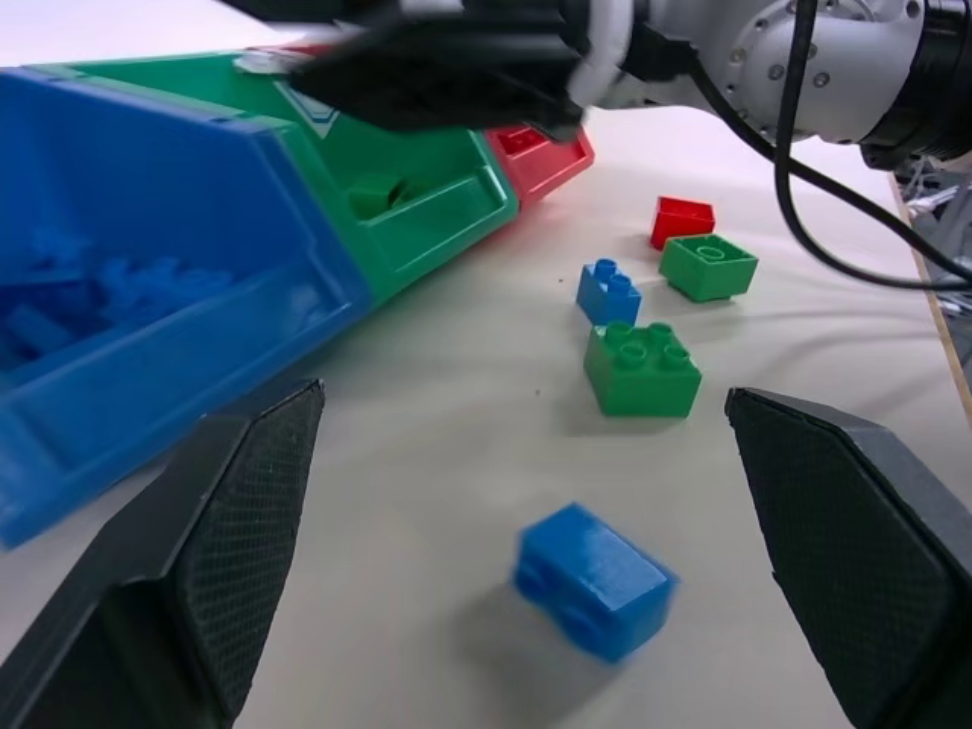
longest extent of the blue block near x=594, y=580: 3.8 centimeters.
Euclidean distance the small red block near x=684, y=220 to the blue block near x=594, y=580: 25.1 centimeters.
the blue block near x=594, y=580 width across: 2.6 centimeters.
